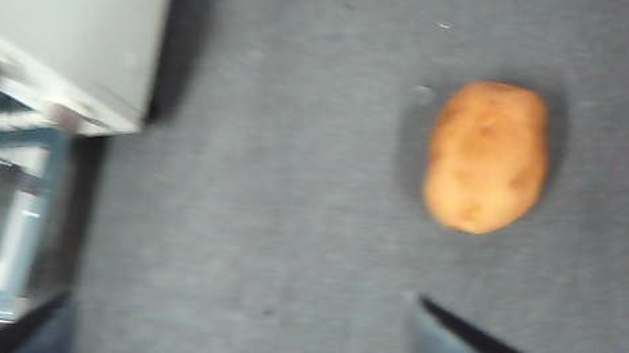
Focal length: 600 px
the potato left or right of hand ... right
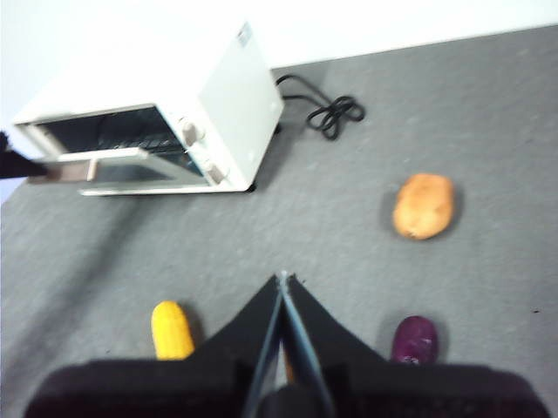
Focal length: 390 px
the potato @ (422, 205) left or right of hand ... right
